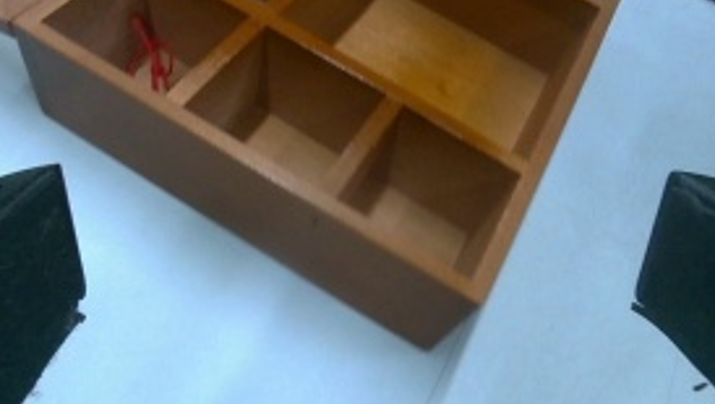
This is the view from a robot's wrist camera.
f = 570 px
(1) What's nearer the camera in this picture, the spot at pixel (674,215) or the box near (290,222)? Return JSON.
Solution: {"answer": "spot at pixel (674,215)"}
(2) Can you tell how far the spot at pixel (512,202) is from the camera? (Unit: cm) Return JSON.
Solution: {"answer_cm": 21.3}
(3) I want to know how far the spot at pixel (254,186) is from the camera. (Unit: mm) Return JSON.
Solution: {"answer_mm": 199}
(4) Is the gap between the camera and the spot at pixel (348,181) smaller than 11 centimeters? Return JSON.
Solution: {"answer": false}
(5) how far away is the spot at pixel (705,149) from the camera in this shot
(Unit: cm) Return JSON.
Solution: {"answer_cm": 34.2}
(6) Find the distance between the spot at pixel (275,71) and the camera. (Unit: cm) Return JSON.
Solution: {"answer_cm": 24.7}
